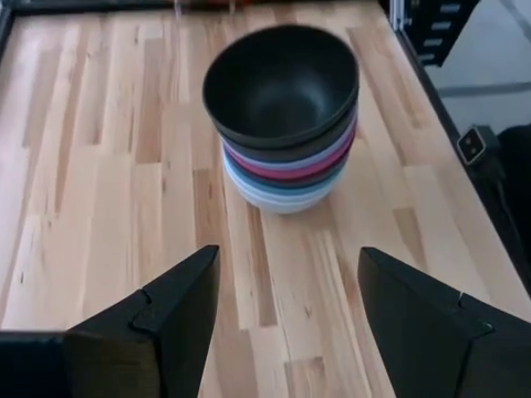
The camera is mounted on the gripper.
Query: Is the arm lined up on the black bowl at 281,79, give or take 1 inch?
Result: no
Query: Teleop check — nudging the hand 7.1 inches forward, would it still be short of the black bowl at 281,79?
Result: yes
